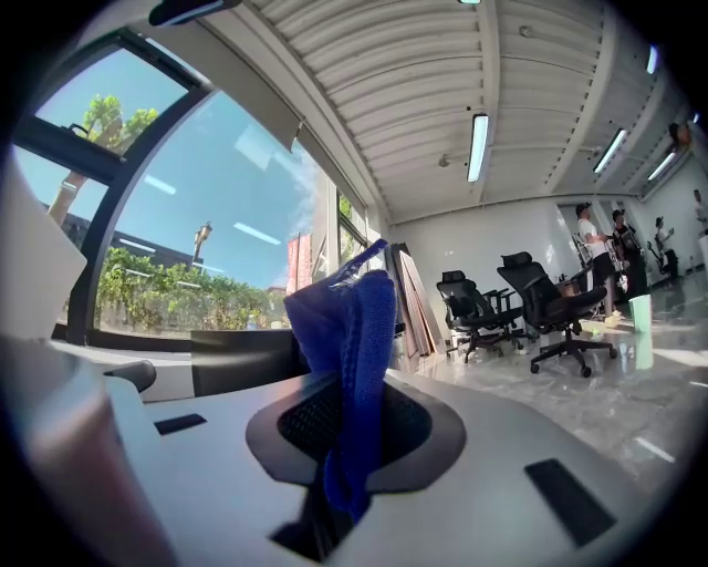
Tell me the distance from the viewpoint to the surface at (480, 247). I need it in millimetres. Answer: I'd say 2944 millimetres.
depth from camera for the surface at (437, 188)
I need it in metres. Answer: Approximately 2.881 metres.
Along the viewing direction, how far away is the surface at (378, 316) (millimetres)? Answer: 84 millimetres, roughly.
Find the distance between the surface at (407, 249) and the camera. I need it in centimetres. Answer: Around 265.4 centimetres.
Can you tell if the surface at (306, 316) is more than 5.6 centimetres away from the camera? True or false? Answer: true
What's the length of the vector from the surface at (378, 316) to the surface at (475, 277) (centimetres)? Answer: About 362.4 centimetres, straight-line.
